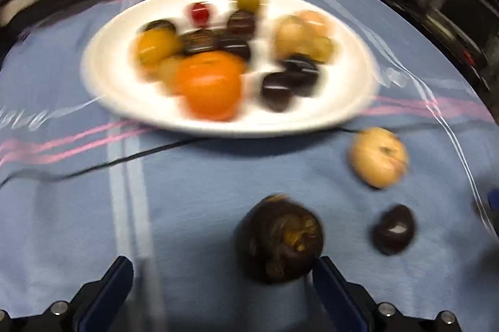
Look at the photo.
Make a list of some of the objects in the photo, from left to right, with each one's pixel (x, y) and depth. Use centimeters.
1. yellow fruit: [167, 69]; 15.5 cm
2. dark brown plum: [168, 24]; 18.9 cm
3. small red fruit: [200, 12]; 20.2 cm
4. dark brown plum: [202, 40]; 17.3 cm
5. orange fruit: [209, 83]; 13.1 cm
6. dark brown plum: [237, 46]; 16.7 cm
7. dark brown plum: [242, 23]; 19.9 cm
8. dark brown plum: [276, 92]; 15.2 cm
9. dark brown plum: [279, 240]; 10.9 cm
10. pale yellow fruit: [292, 35]; 15.9 cm
11. dark brown plum: [303, 72]; 15.6 cm
12. yellow fruit: [324, 50]; 18.3 cm
13. pale yellow fruit: [377, 156]; 13.2 cm
14. dark brown plum: [396, 228]; 11.7 cm

